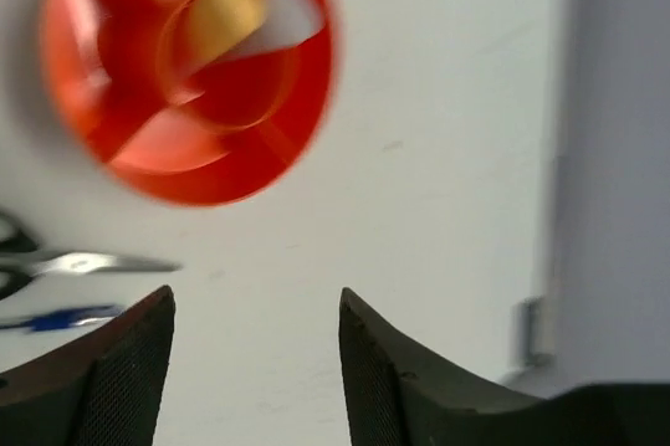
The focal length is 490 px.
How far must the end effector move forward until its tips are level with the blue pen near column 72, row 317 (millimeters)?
93 millimeters
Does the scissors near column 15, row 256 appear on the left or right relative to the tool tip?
Left
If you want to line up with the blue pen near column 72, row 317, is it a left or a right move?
Left
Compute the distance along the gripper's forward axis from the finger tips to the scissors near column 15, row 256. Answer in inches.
4.2 inches
